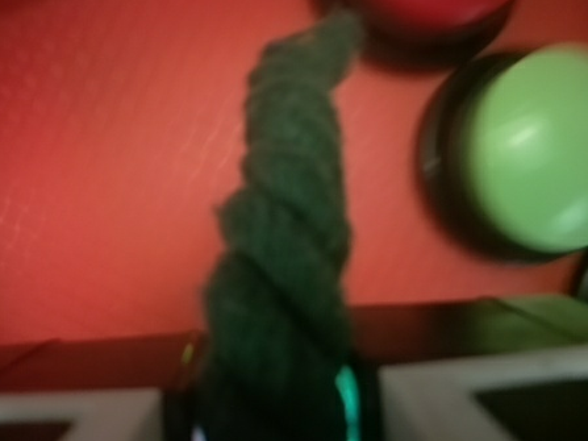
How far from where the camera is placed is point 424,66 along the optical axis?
18.3cm

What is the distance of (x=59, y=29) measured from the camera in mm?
173

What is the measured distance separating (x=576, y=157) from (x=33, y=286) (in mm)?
223

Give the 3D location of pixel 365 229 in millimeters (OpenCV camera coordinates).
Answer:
(31, 4, 190)

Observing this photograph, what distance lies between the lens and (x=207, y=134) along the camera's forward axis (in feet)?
0.59

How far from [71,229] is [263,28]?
11.8cm

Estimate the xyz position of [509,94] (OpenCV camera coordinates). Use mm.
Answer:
(80, -47, 160)

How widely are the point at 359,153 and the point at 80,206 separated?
12.1 cm

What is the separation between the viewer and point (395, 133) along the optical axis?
18.9 centimetres

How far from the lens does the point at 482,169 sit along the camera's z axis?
0.526 feet

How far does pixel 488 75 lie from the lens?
0.542 ft

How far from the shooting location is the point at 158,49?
17.8 cm

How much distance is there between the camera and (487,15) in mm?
162

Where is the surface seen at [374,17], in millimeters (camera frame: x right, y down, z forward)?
(31, -77, 162)

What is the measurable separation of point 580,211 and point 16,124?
0.23 metres

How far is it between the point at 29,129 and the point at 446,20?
173 millimetres

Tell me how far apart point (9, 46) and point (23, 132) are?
0.122ft

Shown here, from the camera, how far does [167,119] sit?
179mm
